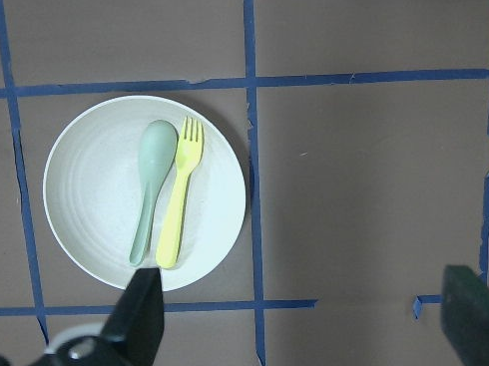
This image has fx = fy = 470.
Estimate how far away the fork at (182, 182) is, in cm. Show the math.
Physical size ≈ 15.4 cm
Opposite edges: (166, 267), (195, 119)
Size in pixels = √((195 − 166)² + (267 − 119)²) = 151 px
Distance from the camera = focal length × physical size / size in pixels = 470 × 15.4 / 151 = 47.9 cm
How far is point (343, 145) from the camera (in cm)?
46.8
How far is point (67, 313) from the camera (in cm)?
50.9
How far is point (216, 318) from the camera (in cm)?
50.8
